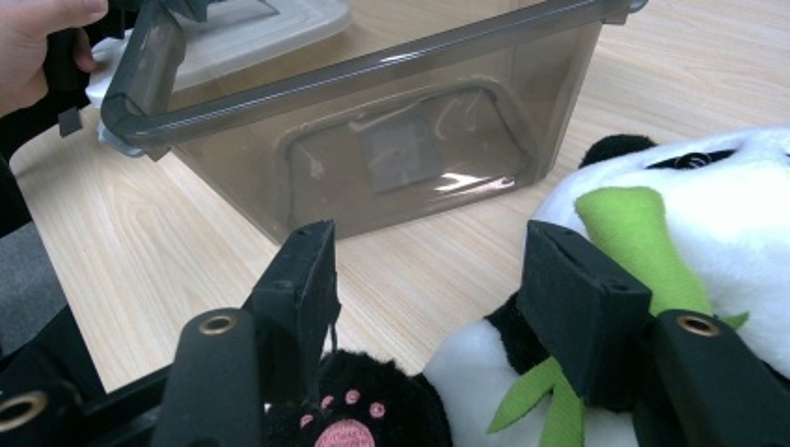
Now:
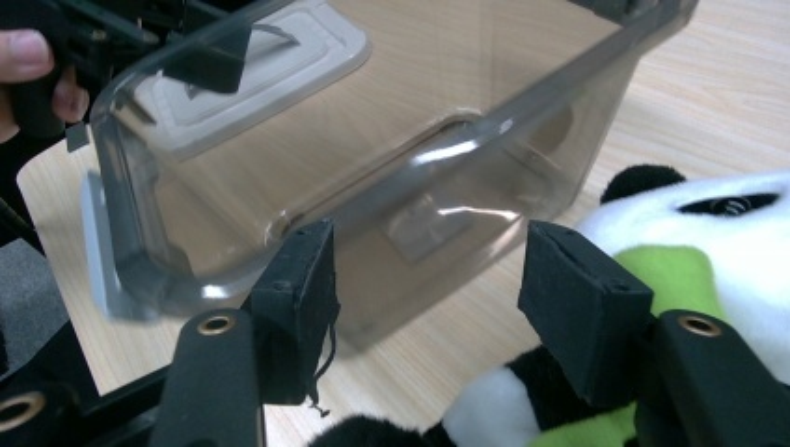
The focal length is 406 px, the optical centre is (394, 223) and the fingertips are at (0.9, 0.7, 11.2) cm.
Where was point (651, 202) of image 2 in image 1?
[621, 162]
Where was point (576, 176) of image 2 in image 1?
[548, 148]
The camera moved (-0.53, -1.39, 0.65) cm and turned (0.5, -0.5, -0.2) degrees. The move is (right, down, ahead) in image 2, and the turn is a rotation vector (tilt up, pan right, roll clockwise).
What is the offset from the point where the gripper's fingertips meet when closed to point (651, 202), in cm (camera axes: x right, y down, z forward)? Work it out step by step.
Same point in image 1: (621, 162)
Lens distortion: small
Corrected for the turn = (621, 162) rotated by (-0.5, 0.5, 0.2) degrees = (626, 166)
Disparity in y = 166 - 202 = -36 px
Pixels from centre = 166 - 223 = -57 px
Depth = (focal length * move down - pixels from centre * move ahead) / disparity = (406 * (-1.39) - (-57) * 0.65) / (-36) = (-564.34 - (-37.05)) / (-36) = -527.29 / (-36) = 14.6 cm
Right of the camera = (x - centre x) * depth / focal length = (651 - 394) * 14.6 / 406 = 9.2 cm
Down from the camera = (y - centre y) * depth / focal length = (202 - 223) * 14.6 / 406 = -0.8 cm
Offset = (right, down, depth) - fingertips = (9.2, -0.8, 14.6) - (0.9, 0.7, 11.2) = (8.3, -1.5, 3.4) cm
Is that point where the fingertips would close? no
